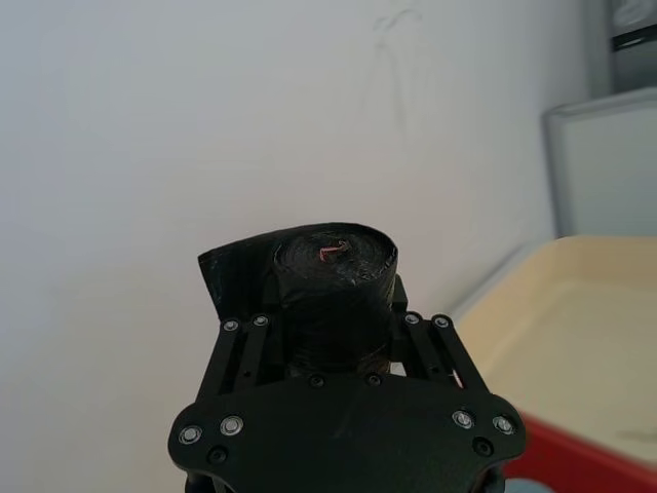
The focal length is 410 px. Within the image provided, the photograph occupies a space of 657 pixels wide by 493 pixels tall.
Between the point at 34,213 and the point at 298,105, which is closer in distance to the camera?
the point at 34,213

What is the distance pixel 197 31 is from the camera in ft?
1.101

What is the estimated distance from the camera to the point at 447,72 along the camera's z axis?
552mm

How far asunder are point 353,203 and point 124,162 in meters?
0.240

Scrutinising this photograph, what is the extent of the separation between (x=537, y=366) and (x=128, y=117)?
523 millimetres

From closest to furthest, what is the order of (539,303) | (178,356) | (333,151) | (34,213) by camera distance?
(34,213), (178,356), (333,151), (539,303)

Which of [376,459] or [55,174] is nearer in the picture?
[376,459]

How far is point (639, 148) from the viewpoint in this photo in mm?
695

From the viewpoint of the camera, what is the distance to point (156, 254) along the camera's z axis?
331 mm

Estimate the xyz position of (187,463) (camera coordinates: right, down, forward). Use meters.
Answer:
(-0.034, 0.052, 0.097)

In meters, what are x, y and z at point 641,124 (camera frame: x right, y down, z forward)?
(0.537, -0.212, 0.685)

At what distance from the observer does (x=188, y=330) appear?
35.1 centimetres

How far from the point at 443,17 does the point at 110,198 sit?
481 millimetres

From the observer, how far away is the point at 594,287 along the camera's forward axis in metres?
0.628

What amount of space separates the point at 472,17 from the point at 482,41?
1.53 inches

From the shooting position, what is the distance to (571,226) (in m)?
0.794

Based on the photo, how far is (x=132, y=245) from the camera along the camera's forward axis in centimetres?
31.9

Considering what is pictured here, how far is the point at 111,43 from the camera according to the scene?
0.298 m

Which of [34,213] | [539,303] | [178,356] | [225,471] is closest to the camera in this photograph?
[225,471]

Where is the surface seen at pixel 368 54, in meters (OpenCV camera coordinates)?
(0.046, -0.220, 0.457)

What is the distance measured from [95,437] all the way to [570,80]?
36.99 inches

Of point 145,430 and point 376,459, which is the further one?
point 145,430

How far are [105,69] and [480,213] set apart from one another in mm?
530
